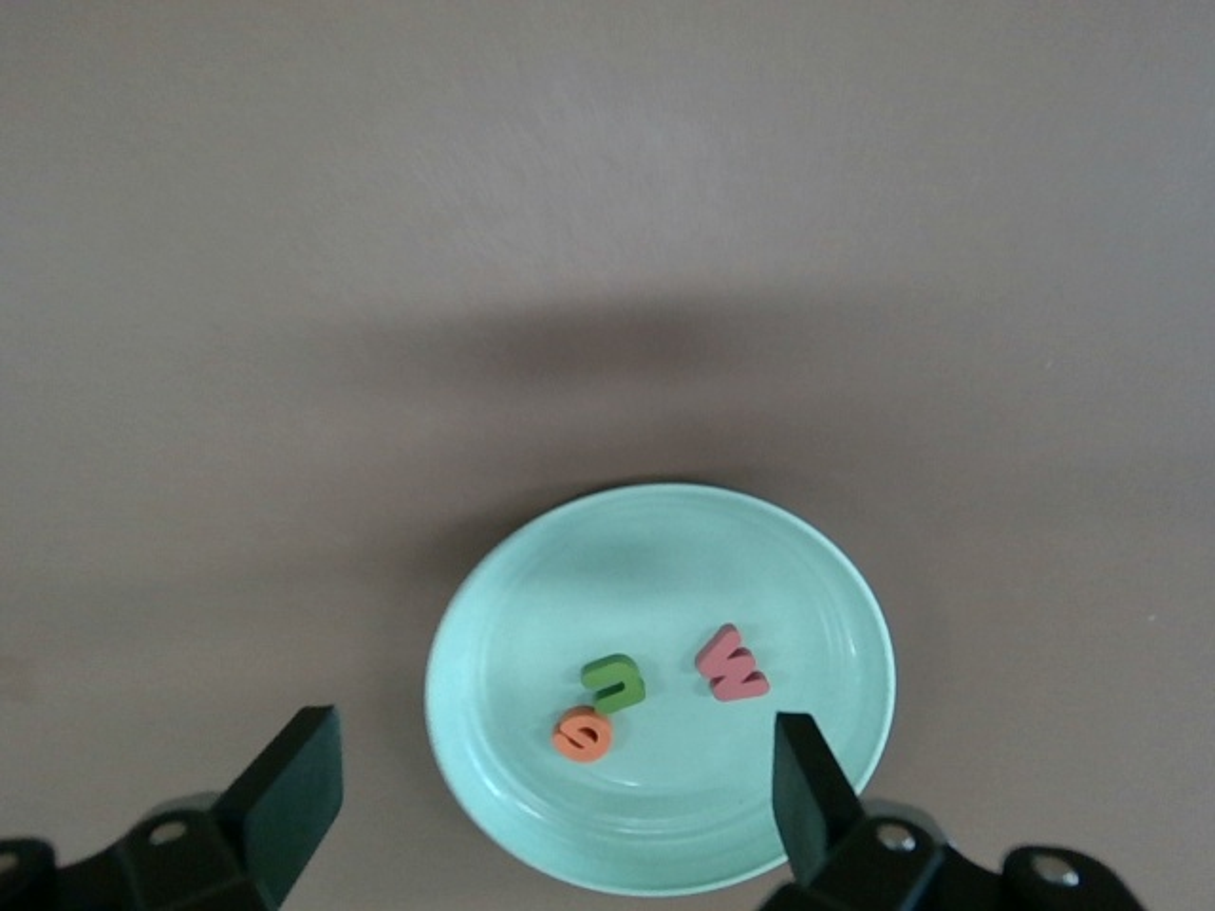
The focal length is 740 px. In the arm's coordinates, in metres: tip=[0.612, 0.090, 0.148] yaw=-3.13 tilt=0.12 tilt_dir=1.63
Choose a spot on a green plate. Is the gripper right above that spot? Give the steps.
Green plate: pixel (800, 568)
Going straight down, the gripper lands at: (580, 521)
Offset right in the image ≈ 0.093 m
Offset up in the image ≈ -0.024 m
Image right, in the arm's axes = (cos(yaw), sin(yaw)) = (cos(-3.13), sin(-3.13)) = (-1.000, -0.012)
Image up, in the arm's axes = (-sin(yaw), cos(yaw)) = (0.012, -1.000)
Move = offset right * image right + offset up * image up = 0.093 * (-1.000, -0.012) + (-0.024) * (0.012, -1.000) = (-0.093, 0.023) m
Goal = tip + move = (0.612, 0.090) + (-0.093, 0.023) = (0.519, 0.113) m
Distance to move = sqrt((-0.093)^2 + 0.023^2) = 0.096 m
Lined up (within 0.02 m)? 0.096 >= 0.02, so no
